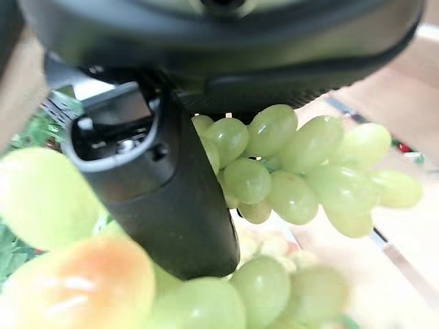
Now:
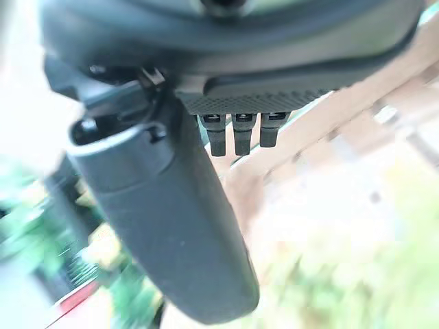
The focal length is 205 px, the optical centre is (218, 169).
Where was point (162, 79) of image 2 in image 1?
on the gripper
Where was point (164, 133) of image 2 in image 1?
moved
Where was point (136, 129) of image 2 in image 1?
moved
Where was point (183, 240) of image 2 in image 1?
moved
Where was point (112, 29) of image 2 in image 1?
on the gripper
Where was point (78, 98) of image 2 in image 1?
on the gripper
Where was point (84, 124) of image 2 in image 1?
on the gripper
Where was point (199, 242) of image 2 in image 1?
moved
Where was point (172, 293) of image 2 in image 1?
on the gripper
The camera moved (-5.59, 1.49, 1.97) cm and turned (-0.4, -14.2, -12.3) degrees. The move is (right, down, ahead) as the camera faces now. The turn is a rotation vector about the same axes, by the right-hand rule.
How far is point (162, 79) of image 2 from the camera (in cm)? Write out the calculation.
In image 1: it moves with the camera, so can't triangulate
Depth by eye ≈ 5.4 cm
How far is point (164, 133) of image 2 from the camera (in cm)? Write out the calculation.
In image 1: it moved, so can't triangulate
Depth by eye ≈ 5.4 cm
